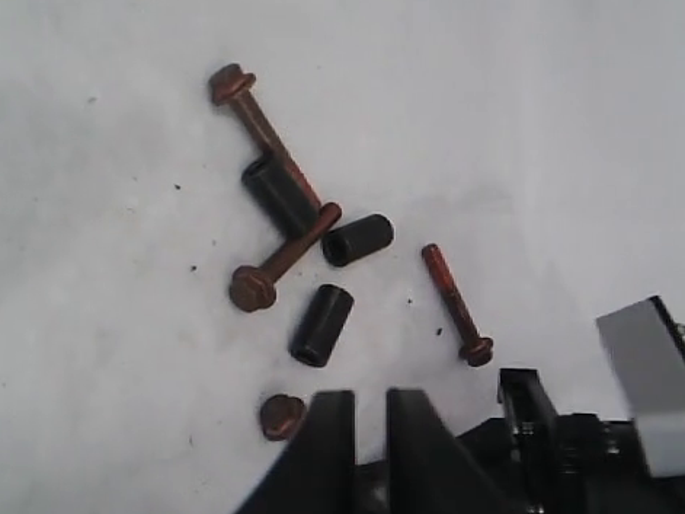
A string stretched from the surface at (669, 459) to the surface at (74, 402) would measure 7.9 in.
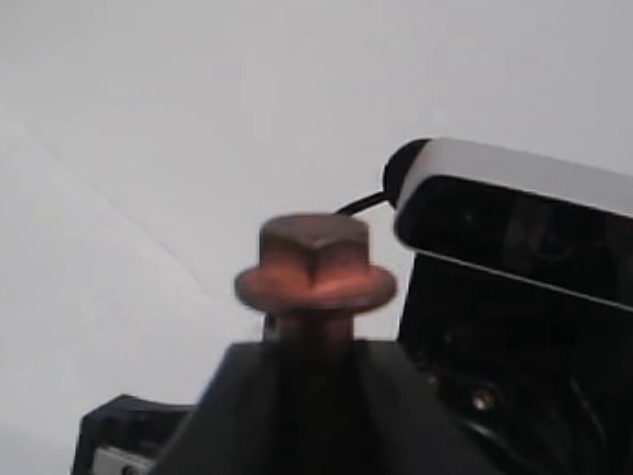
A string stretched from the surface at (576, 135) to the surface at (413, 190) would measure 20.9 in.
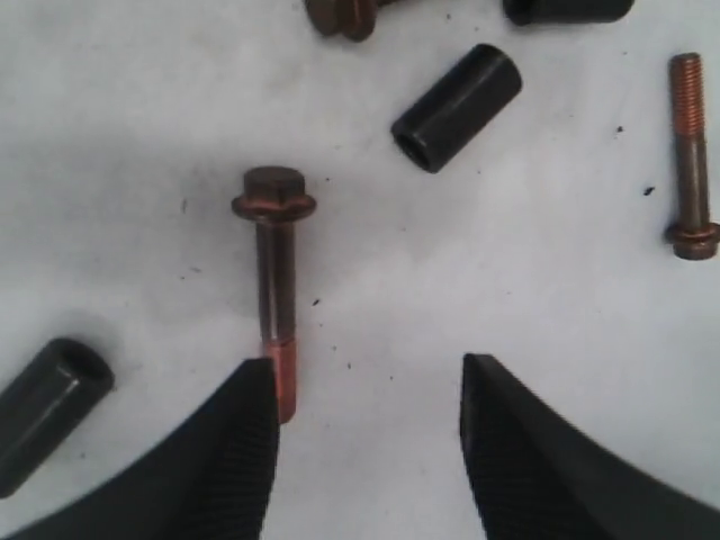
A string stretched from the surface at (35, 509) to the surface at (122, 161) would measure 3.7 in.
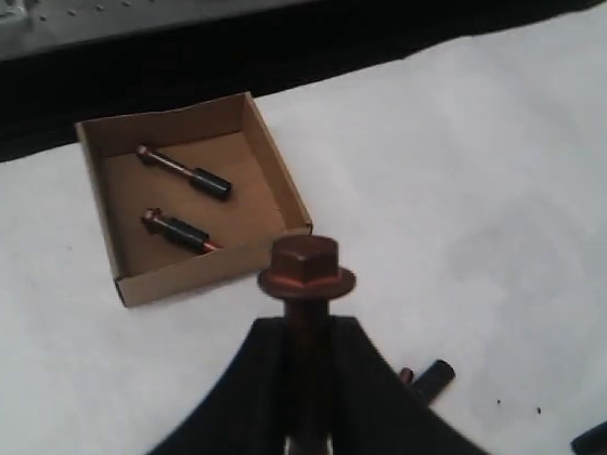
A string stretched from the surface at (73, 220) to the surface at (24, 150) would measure 3.7 in.
